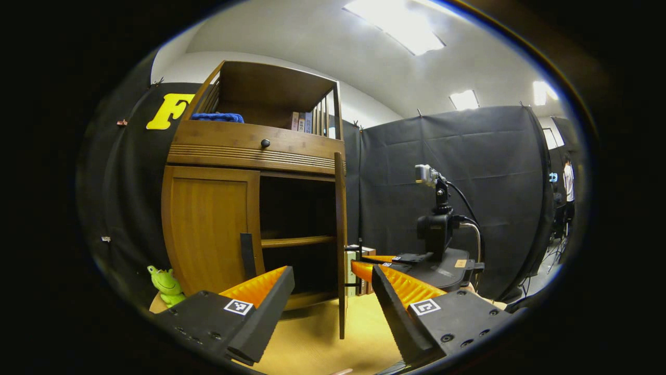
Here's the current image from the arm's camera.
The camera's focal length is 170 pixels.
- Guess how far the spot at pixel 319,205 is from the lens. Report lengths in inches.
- 28.3 in.
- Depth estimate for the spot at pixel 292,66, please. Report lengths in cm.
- 140.0 cm.
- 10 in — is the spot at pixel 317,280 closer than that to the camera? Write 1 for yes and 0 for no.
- 0
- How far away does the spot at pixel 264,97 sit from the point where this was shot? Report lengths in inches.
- 29.5 in.
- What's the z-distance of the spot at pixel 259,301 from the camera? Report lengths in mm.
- 76 mm.
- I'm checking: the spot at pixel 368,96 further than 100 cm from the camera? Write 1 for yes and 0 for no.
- 1
